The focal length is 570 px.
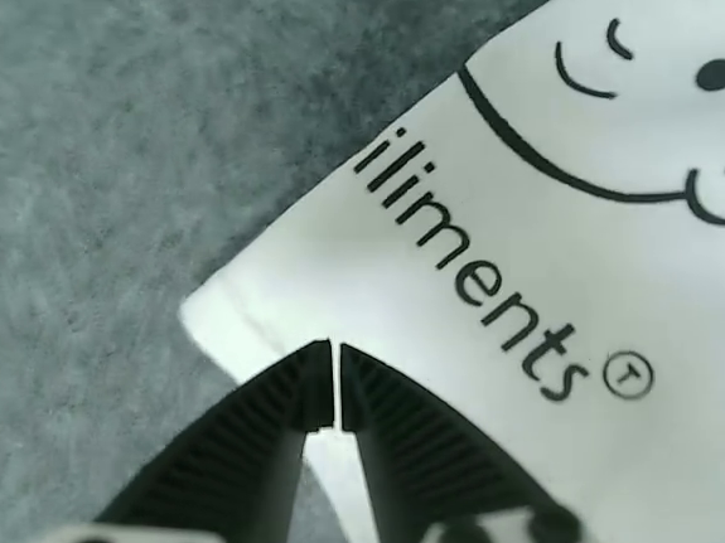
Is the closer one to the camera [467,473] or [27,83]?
[467,473]

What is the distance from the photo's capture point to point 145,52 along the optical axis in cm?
17.7

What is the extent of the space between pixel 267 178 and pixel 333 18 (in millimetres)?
51

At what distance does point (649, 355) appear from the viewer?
139 mm

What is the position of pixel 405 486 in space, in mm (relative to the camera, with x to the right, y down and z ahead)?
(7, 34, 91)

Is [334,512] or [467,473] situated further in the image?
[334,512]

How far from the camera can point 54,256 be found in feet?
0.62

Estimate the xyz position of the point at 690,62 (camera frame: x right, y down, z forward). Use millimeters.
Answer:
(81, -52, 140)

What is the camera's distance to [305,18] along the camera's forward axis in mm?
167

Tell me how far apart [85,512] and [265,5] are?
17.7cm

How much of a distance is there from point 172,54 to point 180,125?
0.85 inches

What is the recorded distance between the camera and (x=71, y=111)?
0.604 ft

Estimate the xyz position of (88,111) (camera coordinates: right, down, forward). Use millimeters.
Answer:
(-88, -51, 183)

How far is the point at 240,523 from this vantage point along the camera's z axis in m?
0.08

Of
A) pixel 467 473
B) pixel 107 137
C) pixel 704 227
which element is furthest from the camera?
pixel 107 137

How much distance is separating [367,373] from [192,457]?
0.04 metres

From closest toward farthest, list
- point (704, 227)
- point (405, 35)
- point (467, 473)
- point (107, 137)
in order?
point (467, 473) → point (704, 227) → point (405, 35) → point (107, 137)

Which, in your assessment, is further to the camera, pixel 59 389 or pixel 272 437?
pixel 59 389

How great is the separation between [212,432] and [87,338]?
111 mm

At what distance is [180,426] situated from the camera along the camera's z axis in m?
0.19

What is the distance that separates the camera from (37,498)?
7.88 inches

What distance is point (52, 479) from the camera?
0.650 feet
